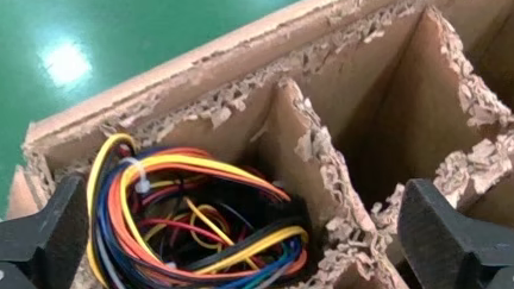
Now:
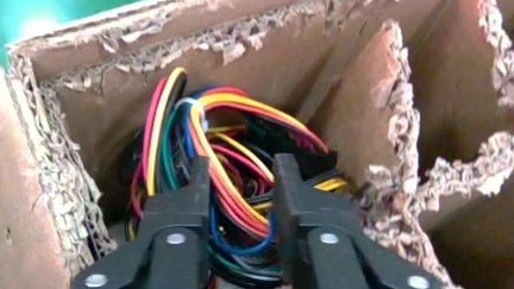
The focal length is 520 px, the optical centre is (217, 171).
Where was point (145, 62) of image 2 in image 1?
[143, 139]
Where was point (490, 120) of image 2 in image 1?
[467, 136]
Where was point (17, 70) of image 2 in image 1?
[34, 167]
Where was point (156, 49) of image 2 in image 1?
[151, 126]
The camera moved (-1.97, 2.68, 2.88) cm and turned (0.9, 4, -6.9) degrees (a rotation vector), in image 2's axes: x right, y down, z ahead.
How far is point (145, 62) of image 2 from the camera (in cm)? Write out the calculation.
In image 1: (143, 139)
Lens distortion: small
Without the rotation = (143, 139) rotated by (-0.9, -4, 6.9) degrees = (110, 136)
Disparity in y = 136 - 62 = 74 px
Pixels from centre = 136 - 171 = -35 px
Depth = (focal length * move down - pixels from centre * move ahead) / disparity = (520 * 2.68 - (-35) * 2.88) / 74 = (1393.6 - (-100.8)) / 74 = 1494.4 / 74 = 20.2 cm
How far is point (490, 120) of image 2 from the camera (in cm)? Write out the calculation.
In image 1: (467, 136)
Lens distortion: small
Without the rotation = (467, 136) rotated by (-0.9, -4, 6.9) degrees = (425, 172)
Disparity in x = 425 - 490 = -65 px
Pixels from centre = 425 - 217 = 208 px
Depth = (focal length * move right - pixels from centre * move ahead) / disparity = (520 * (-1.97) - 208 * 2.88) / (-65) = (-1024.4 - 599.04) / (-65) = -1623.44 / (-65) = 25.0 cm
